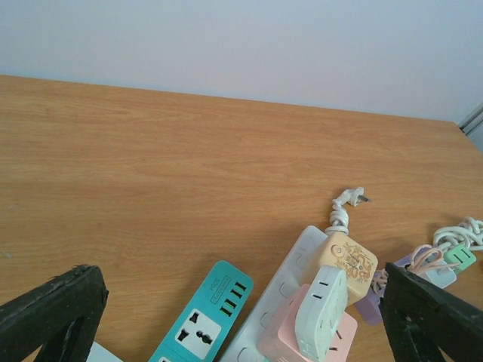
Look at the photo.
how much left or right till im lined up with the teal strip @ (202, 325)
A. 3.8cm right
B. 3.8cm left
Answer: B.
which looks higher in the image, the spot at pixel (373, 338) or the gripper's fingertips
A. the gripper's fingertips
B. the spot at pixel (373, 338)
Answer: A.
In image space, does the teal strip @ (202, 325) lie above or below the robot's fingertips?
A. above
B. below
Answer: B.
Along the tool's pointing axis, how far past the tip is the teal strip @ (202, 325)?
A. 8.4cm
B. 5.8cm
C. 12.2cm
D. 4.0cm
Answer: C.
